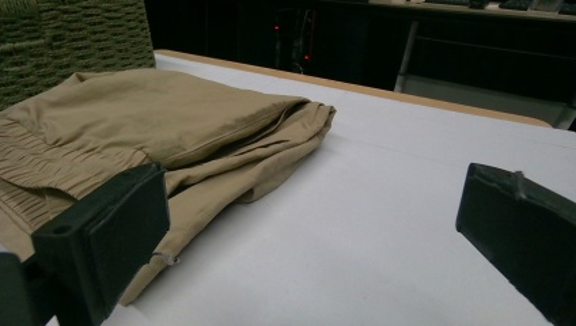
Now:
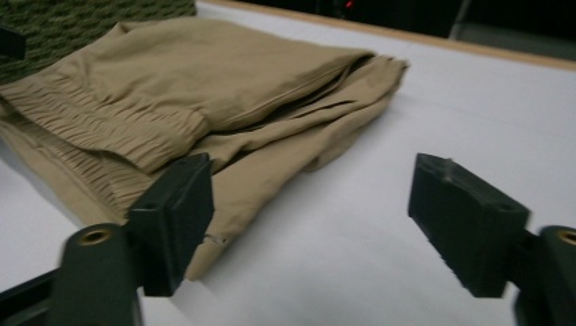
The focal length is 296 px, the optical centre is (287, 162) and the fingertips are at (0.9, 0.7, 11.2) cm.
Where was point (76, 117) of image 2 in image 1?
[22, 159]
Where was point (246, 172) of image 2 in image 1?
[183, 202]
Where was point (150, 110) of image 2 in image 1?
[97, 151]
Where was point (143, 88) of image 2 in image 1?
[93, 132]
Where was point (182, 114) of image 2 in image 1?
[126, 153]
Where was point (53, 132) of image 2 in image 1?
out of view
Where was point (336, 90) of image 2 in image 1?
[274, 131]
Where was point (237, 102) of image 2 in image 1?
[178, 142]
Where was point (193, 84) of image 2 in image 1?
[143, 128]
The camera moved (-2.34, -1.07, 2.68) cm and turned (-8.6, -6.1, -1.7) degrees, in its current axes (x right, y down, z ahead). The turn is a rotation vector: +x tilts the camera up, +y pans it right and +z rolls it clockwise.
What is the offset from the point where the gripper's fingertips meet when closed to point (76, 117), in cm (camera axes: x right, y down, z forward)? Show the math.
Match in image 1: (22, 159)
Lens distortion: small
Without the rotation = (22, 159) rotated by (8.6, 6.1, 1.7) degrees = (72, 109)
Disparity in y = 109 − 117 = -8 px, too small to triangulate
Depth by eye ≈ 24.3 cm
Right of the camera ≈ -17.5 cm
Down from the camera ≈ -3.8 cm
Offset = (right, down, depth) − fingertips = (-17.5, -3.8, 24.3) − (0.9, 0.7, 11.2) = (-18.4, -4.5, 13.1) cm
Between the fingers? no
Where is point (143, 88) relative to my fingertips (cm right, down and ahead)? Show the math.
Match in image 1: (93, 132)
Lens distortion: small, but the shift is too small to rely on once the turn is undone
Depth by eye ≈ 25.7 cm
Right of the camera = (x − centre x) × depth / focal length = (143 − 287) × 25.7 / 296 = -12.5 cm
Down from the camera = (y − centre y) × depth / focal length = (88 − 162) × 25.7 / 296 = -6.4 cm
Offset = (right, down, depth) − fingertips = (-12.5, -6.4, 25.7) − (0.9, 0.7, 11.2) = (-13.4, -7.1, 14.5) cm
Between the fingers? no
